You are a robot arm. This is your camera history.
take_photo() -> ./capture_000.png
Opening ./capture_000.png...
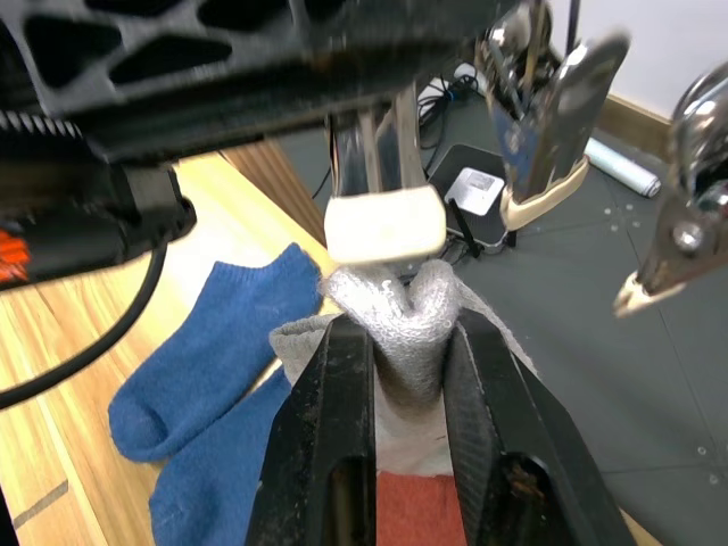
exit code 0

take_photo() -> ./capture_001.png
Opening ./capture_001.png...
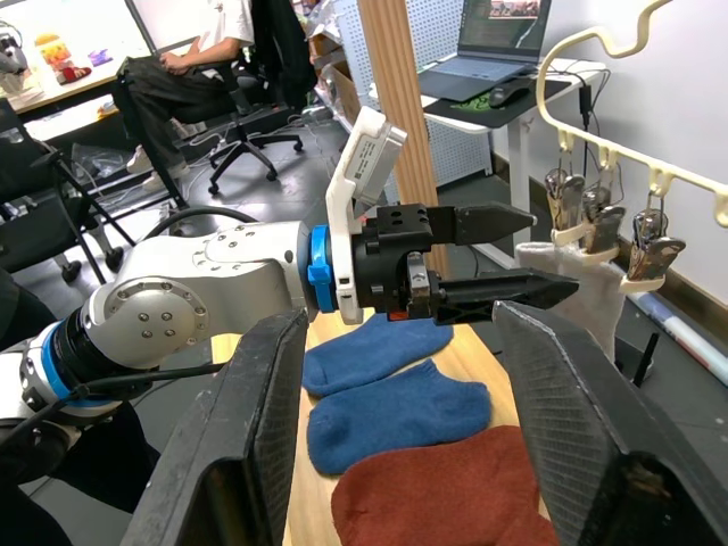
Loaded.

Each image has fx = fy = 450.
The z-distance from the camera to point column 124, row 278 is 23 cm.
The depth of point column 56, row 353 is 26 cm.
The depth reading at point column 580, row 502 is 7 cm.
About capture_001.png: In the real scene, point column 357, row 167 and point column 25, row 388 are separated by 24 cm, point to point.
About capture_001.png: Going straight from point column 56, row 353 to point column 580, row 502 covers 29 cm.
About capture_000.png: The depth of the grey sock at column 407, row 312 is 8 cm.
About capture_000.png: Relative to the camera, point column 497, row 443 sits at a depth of 6 cm.
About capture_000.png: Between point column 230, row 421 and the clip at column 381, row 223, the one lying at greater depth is point column 230, row 421.
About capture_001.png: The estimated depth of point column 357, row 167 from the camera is 23 cm.
